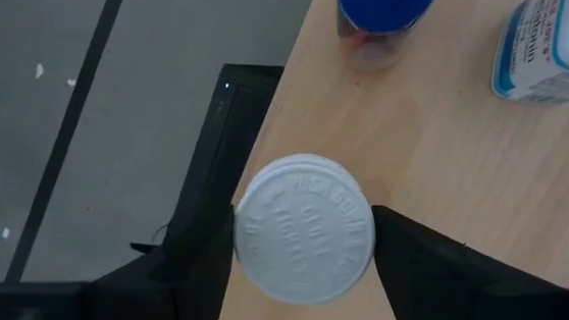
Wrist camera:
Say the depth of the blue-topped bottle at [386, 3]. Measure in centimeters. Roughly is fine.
Roughly 12 cm from the viewpoint.
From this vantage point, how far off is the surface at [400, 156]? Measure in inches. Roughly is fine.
That's 7 in.
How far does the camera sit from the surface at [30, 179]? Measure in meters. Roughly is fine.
Around 1.34 m.
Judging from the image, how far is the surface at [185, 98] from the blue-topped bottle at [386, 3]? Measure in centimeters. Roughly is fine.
121 cm or so.
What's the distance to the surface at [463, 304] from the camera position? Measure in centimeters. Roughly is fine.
Looks like 6 cm.
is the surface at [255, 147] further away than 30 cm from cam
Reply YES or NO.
NO.
